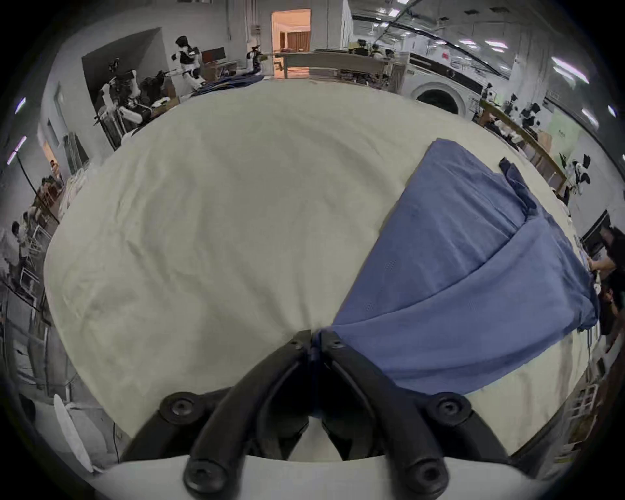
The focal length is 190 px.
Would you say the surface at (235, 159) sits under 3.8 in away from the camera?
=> no
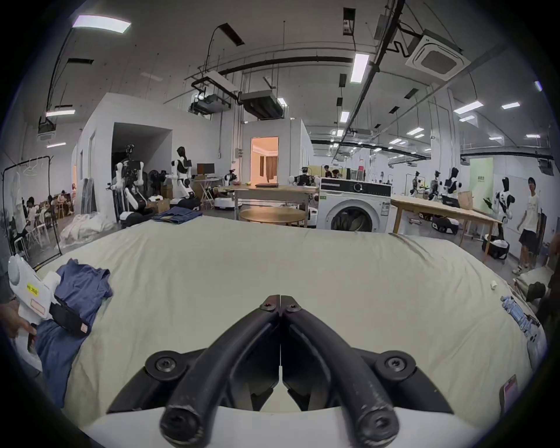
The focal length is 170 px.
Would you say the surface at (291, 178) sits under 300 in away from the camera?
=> yes
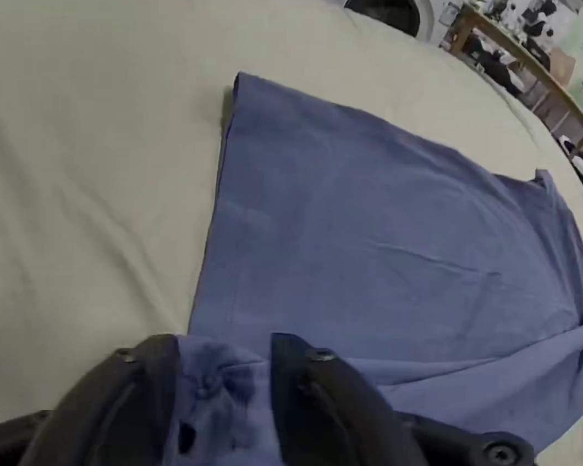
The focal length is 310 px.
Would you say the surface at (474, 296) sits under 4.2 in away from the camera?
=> no
